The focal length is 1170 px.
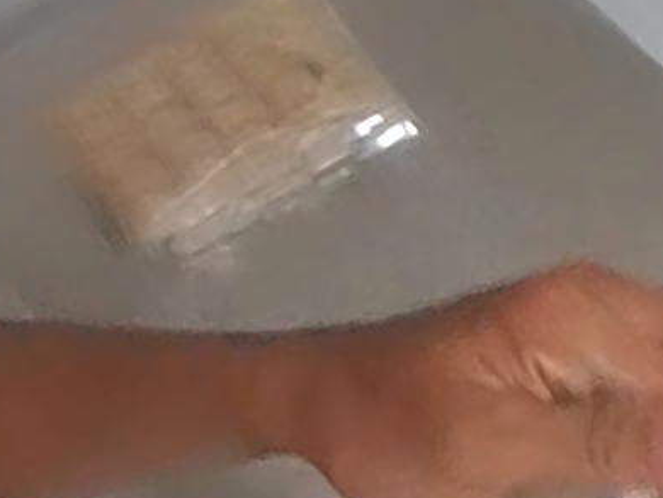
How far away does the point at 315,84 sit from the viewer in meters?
0.831

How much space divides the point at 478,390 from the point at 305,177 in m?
0.584

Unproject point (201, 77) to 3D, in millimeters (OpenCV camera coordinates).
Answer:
(-92, -122, 838)

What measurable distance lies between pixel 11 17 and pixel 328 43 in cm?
115.1

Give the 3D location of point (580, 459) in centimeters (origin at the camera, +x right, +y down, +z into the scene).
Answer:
(6.0, 5.1, 28.1)

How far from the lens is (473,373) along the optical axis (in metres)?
0.291

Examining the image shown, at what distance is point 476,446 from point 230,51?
0.602 meters

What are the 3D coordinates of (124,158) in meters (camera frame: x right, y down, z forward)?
(-0.141, -0.063, 0.822)

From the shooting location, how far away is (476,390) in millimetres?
290

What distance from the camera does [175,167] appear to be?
0.811 m

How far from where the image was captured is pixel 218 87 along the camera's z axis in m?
0.836

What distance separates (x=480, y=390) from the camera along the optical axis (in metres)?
0.290

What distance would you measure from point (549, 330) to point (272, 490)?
22.00 inches

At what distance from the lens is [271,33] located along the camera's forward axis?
2.798ft

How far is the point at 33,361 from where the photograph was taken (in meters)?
0.423

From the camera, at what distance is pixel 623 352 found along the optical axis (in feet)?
0.934

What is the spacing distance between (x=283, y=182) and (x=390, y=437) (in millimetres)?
561
